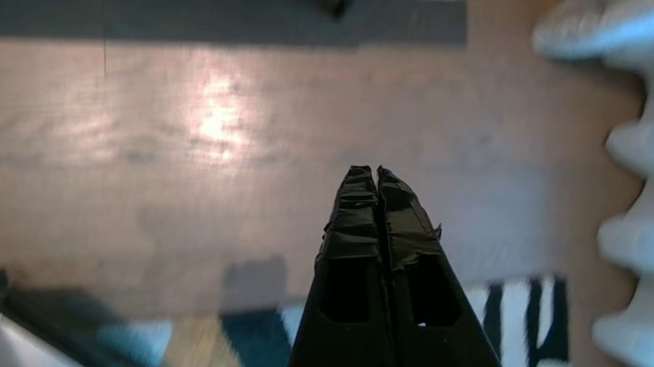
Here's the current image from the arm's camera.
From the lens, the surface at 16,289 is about 23.9 inches away.
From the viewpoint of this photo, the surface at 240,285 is 26.0 inches away.
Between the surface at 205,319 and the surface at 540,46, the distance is 27.2 inches.
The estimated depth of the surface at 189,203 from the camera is 25.6 inches.
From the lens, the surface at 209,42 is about 26.0 inches away.
